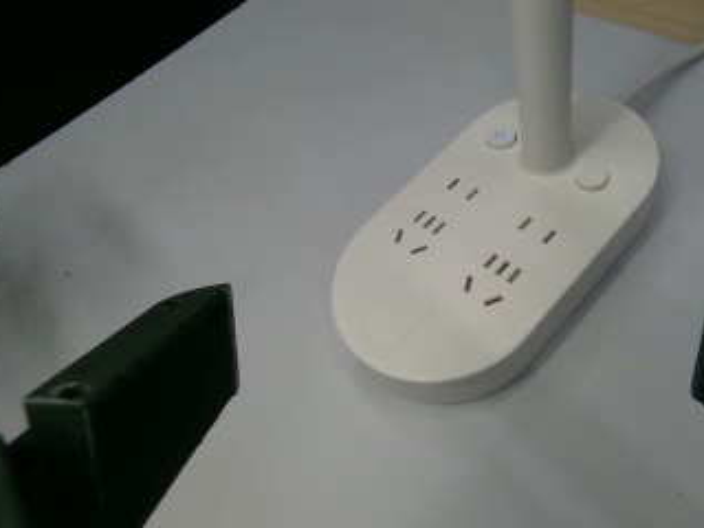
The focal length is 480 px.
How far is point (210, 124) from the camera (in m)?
0.375
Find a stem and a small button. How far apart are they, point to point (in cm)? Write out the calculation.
Stem: pixel (544, 75), depth ≈ 18.1 cm
Small button: pixel (498, 137), depth ≈ 24.3 cm
Difference in the image plane ≈ 1.0 cm
Depth difference = 24.3 - 18.1 = 6.2 cm
Total distance = √(difference in the image plane² + depth difference²) = √(1.0² + 6.2²) = 6.3 cm
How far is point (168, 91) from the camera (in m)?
0.420
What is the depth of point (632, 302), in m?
0.213
